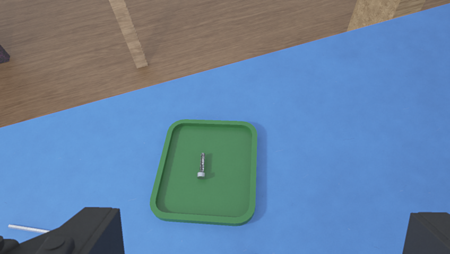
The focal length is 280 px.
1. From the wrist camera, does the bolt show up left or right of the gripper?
Left.
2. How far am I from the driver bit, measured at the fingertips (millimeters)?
369 mm.
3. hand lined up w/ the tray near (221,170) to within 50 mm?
No.
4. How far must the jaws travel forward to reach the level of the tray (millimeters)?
269 mm.
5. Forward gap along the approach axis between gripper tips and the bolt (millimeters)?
265 mm.
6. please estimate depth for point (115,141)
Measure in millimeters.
418 mm.
